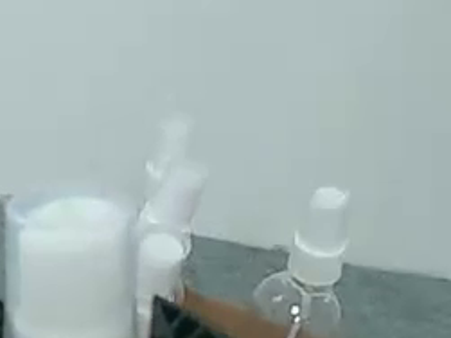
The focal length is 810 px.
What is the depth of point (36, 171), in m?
0.588
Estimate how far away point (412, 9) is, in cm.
53.8
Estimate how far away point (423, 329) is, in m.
0.585
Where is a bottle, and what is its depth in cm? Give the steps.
Position in the image: (297, 295)
Edge pixels: (266, 277), (335, 282)
Apparent span = sqrt((335 - 266)^2 + (282 - 277)^2) = 69 px
Actual span ≈ 3.5 cm
Distance from the camera = focal length * actual span / apparent span = 810 * 3.5 / 69 = 41.1 cm
